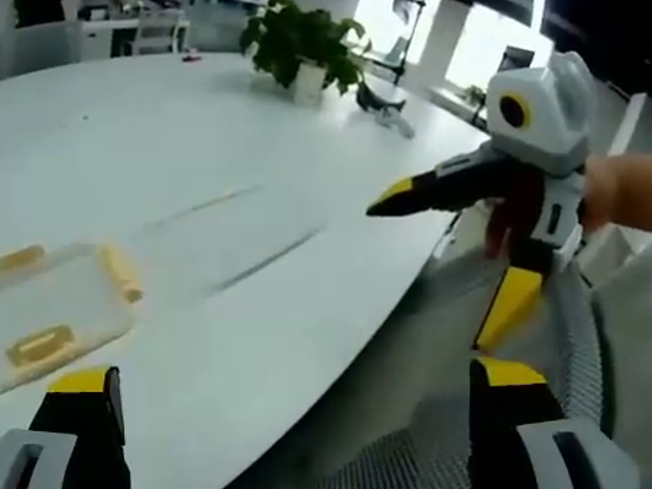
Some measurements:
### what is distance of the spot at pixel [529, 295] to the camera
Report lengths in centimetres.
14.3

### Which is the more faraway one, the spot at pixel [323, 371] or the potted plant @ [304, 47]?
potted plant @ [304, 47]

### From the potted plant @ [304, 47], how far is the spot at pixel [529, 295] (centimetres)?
76.8

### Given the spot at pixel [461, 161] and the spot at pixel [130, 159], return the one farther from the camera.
spot at pixel [130, 159]

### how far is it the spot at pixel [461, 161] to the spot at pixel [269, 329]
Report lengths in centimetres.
21.7

